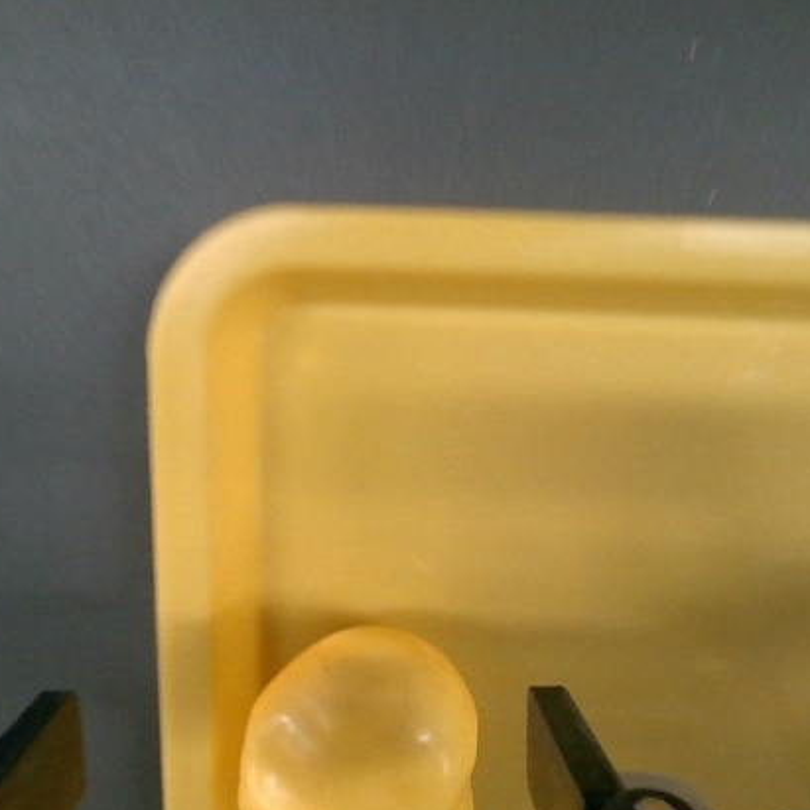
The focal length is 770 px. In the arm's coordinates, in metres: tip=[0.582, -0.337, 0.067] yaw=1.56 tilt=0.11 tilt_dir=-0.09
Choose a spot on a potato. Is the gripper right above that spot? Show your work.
Potato: at (353, 767)
Spot straight below the gripper: (317, 658)
Gap right in the picture: about 0.009 m
Gap up in the picture: about -0.022 m
Picture right, in the arm's axes = (cos(yaw), sin(yaw)) = (cos(1.56), sin(1.56)) = (0.011, 1.000)
Picture up, in the arm's axes = (-sin(yaw), cos(yaw)) = (-1.000, 0.011)
Move = gap right * picture right + gap up * picture up = 0.009 * (0.011, 1.000) + (-0.022) * (-1.000, 0.011) = (0.022, 0.009) m
Target = tip + move = (0.582, -0.337) + (0.022, 0.009) = (0.604, -0.328) m
Length of the move = sqrt(0.022^2 + 0.009^2) = 0.024 m
Lined up (within 0.02 m)? 0.024 >= 0.02, so no
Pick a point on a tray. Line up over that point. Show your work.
Tray: at (606, 464)
Spot straight below the gripper: (317, 658)
Gap right in the picture: about 0.084 m
Gap up in the picture: about 0.044 m
Picture right, in the arm's axes = (cos(yaw), sin(yaw)) = (cos(1.56), sin(1.56)) = (0.011, 1.000)
Picture up, in the arm's axes = (-sin(yaw), cos(yaw)) = (-1.000, 0.011)
Move = gap right * picture right + gap up * picture up = 0.084 * (0.011, 1.000) + 0.044 * (-1.000, 0.011) = (-0.043, 0.084) m
Target = tip + move = (0.582, -0.337) + (-0.043, 0.084) = (0.539, -0.253) m
Length of the move = sqrt((-0.043)^2 + 0.084^2) = 0.094 m
Lined up before the move (within 0.02 m)? 0.094 >= 0.02, so no
